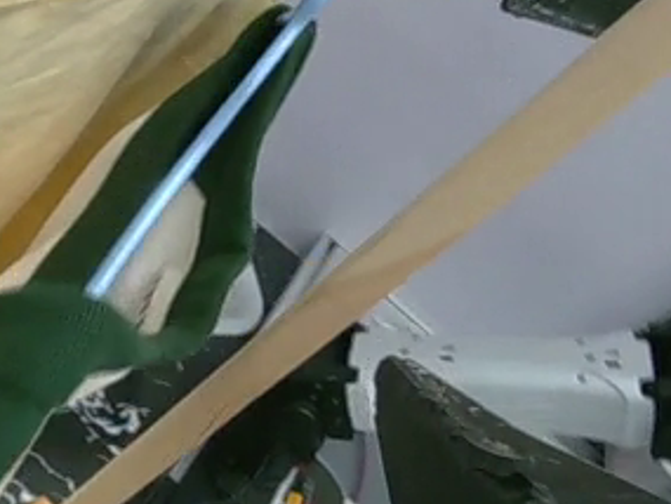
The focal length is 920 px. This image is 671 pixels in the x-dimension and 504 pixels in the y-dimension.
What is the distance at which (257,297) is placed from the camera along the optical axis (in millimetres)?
714

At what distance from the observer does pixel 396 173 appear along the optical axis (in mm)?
950

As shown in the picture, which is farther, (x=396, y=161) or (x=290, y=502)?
(x=396, y=161)

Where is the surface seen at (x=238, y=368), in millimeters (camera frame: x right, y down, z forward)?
(-31, 37, 295)

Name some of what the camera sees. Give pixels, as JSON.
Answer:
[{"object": "green cloth", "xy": [43, 347]}]

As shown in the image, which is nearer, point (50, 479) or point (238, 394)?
point (238, 394)

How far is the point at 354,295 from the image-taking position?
263 mm

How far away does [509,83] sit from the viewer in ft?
2.847

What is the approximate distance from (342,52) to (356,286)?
66.6 cm

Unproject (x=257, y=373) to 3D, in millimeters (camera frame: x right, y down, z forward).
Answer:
(-25, 38, 290)

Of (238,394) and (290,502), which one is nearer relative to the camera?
(238,394)

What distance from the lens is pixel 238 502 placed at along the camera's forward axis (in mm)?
707

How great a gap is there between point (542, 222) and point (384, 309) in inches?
7.23

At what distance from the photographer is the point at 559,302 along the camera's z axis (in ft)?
3.197

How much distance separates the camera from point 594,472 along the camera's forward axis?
10.1cm

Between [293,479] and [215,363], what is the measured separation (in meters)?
0.116

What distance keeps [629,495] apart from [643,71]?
0.452 ft

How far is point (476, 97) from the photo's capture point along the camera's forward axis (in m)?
0.883
